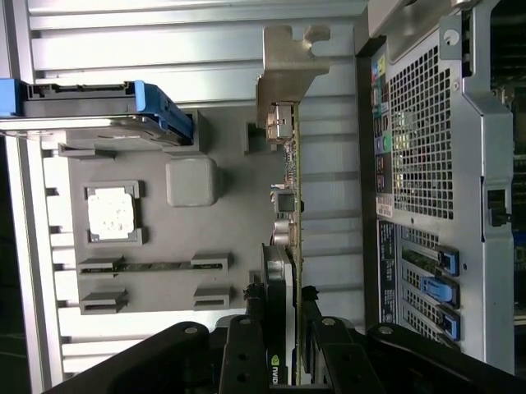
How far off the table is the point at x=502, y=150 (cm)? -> 16.6
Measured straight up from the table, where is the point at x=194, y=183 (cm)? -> 14.6
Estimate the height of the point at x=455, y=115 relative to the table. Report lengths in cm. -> 14.3
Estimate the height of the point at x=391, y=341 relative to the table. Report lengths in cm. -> 24.6
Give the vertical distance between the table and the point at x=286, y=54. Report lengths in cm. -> 22.1
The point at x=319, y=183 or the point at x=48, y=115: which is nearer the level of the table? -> point at x=319, y=183
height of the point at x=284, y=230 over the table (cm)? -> 18.2
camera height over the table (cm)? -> 33.7
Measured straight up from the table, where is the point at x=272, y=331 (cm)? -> 21.0
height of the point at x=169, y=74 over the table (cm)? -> 0.0
